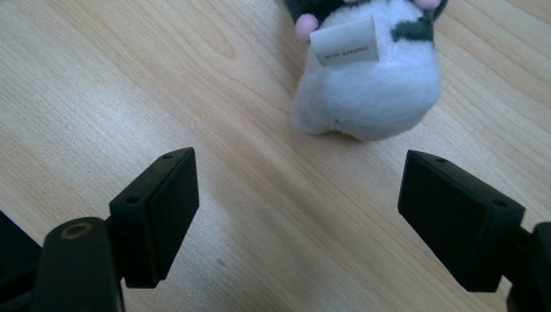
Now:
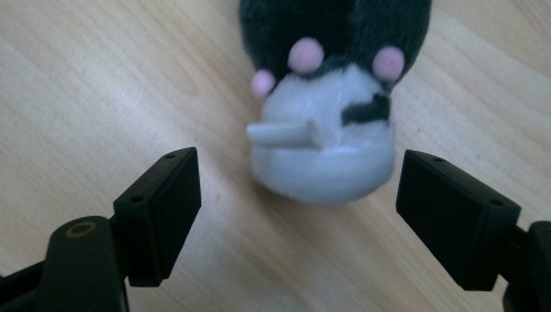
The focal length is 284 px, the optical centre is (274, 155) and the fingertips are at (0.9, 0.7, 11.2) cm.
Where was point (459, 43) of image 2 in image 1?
[478, 3]
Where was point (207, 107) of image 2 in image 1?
[244, 67]
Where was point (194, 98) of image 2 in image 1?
[232, 59]
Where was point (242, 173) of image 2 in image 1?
[280, 131]
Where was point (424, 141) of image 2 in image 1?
[453, 94]
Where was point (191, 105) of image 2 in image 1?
[230, 66]
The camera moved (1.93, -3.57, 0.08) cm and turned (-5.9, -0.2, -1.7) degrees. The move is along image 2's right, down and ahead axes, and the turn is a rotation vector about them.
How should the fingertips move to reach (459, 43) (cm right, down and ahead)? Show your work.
In image 1: (478, 3)
Lens distortion: small
With the camera's turn undone = (478, 3) rotated by (5.9, 0.2, 1.7) degrees = (498, -31)
Shift in y = -31 - 43 = -74 px
Pixels from centre = -31 - 155 = -186 px
Depth = (focal length * move down - pixels from centre * move ahead) / shift = (284 * (-3.57) - (-186) * 0.08) / (-74) = (-1013.88 - (-14.88)) / (-74) = -999 / (-74) = 13.5 cm
Right of the camera = (x - centre x) * depth / focal length = (459 - 274) * 13.5 / 284 = 8.8 cm
Down from the camera = (y - centre y) * depth / focal length = (43 - 155) * 13.5 / 284 = -5.3 cm
Offset = (right, down, depth) - fingertips = (8.8, -5.3, 13.5) - (0.9, 0.7, 11.2) = (7.9, -6.0, 2.3) cm
Would the fingertips close on that exact spot? no
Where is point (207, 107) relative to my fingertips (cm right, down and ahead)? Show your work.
In image 1: (244, 67)
Lens distortion: small
With the camera's turn undone = (244, 67) rotated by (5.9, 0.2, 1.7) degrees = (247, 33)
Shift in y = 33 - 107 = -74 px
Pixels from centre = 33 - 155 = -122 px
Depth = (focal length * move down - pixels from centre * move ahead) / shift = (284 * (-3.57) - (-122) * 0.08) / (-74) = (-1013.88 - (-9.76)) / (-74) = -1004.12 / (-74) = 13.6 cm
Right of the camera = (x - centre x) * depth / focal length = (207 - 274) * 13.6 / 284 = -3.2 cm
Down from the camera = (y - centre y) * depth / focal length = (107 - 155) * 13.6 / 284 = -2.3 cm
Offset = (right, down, depth) - fingertips = (-3.2, -2.3, 13.6) - (0.9, 0.7, 11.2) = (-4.1, -3.0, 2.4) cm
Would the fingertips close on that exact spot? no
